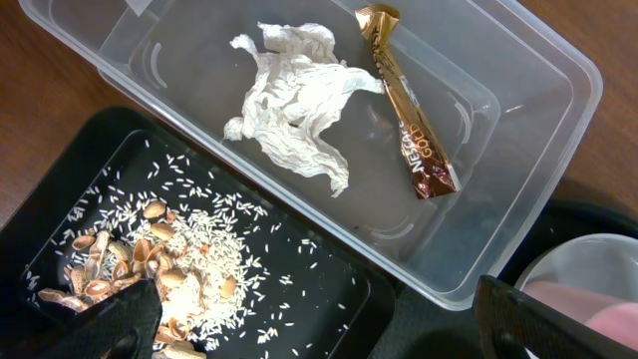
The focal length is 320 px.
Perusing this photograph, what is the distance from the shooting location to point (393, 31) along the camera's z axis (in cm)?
26.9

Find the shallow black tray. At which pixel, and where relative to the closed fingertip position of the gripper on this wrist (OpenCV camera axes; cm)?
[60,199], offset (-20.7, -1.8, 16.1)

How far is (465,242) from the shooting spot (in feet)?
0.751

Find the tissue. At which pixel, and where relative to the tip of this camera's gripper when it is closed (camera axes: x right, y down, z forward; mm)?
(289, 101), offset (-22, -94, 151)

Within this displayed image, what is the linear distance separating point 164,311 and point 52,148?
0.164 meters

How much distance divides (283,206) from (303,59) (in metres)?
0.122

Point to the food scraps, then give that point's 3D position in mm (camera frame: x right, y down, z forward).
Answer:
(169, 258), at (-122, 64, 263)

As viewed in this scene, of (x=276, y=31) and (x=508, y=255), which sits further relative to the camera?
(x=276, y=31)

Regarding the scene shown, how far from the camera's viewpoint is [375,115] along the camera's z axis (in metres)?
0.293

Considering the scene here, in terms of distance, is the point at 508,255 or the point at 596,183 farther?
the point at 596,183

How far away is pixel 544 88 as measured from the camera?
0.774ft

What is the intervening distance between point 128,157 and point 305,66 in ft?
0.546

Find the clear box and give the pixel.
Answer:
[544,110]

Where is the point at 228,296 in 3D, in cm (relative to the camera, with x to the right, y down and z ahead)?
(-7.6, 9.7, 27.0)

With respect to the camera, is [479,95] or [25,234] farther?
[479,95]

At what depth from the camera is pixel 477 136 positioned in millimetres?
303

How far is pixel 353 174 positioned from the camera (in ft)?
0.947

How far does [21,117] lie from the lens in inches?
10.38

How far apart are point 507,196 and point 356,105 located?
0.470 feet

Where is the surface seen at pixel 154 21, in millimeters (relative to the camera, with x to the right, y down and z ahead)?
(-143, -138, 277)

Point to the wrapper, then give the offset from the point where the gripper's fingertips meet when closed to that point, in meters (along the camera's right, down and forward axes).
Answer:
(404, 110), offset (0.071, -0.092, 0.173)

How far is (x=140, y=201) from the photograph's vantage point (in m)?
0.268
